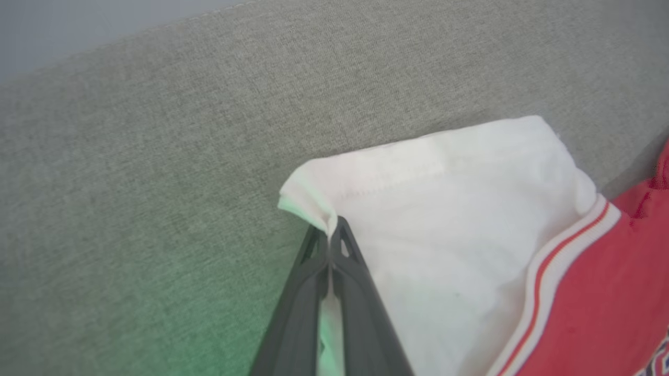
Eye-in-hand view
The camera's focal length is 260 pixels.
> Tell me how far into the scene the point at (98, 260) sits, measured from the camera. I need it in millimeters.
96 millimetres
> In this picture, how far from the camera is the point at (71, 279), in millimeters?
94 millimetres
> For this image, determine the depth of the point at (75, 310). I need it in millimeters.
92 millimetres
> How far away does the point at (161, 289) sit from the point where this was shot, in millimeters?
97 millimetres
